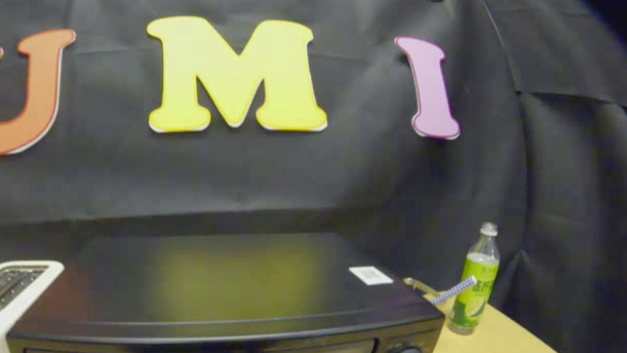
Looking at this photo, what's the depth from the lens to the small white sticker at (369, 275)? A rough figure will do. Approx. 28 cm.
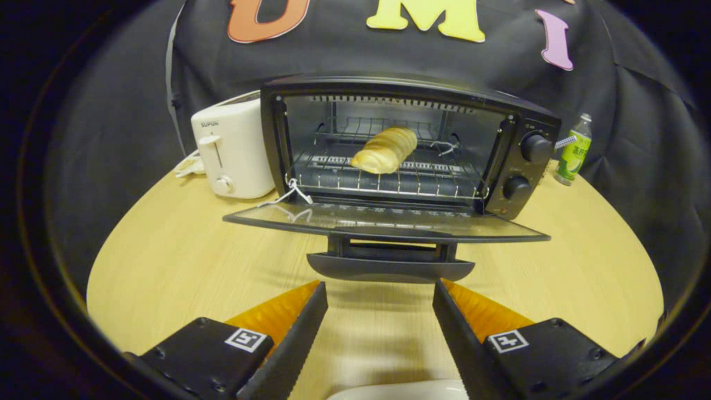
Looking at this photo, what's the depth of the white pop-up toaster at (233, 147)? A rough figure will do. Approx. 26 cm.
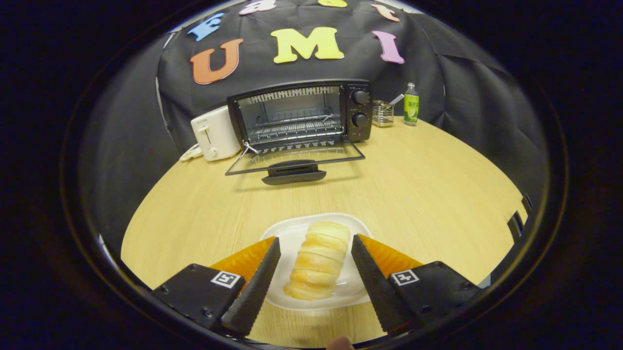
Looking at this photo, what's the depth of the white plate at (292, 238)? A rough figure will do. Approx. 18 cm.
